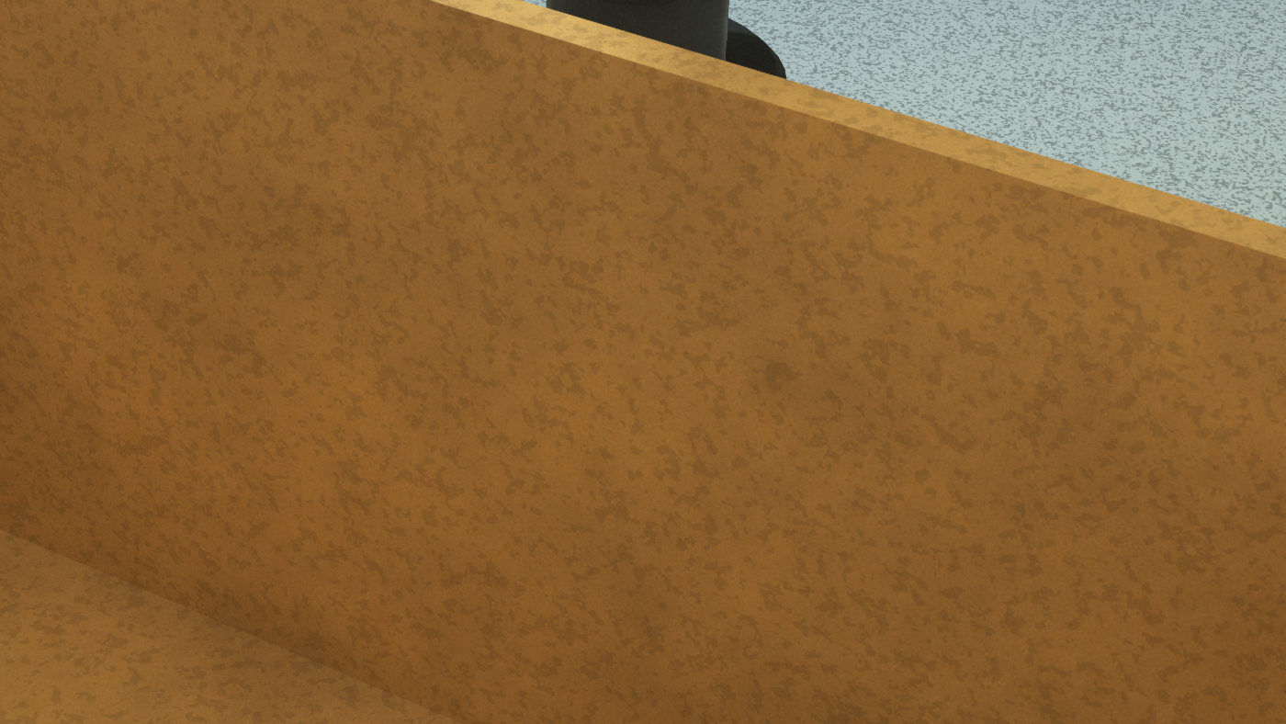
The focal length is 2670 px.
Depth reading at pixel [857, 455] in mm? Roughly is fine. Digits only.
610
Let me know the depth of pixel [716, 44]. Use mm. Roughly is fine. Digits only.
950
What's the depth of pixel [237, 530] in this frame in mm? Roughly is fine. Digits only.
733
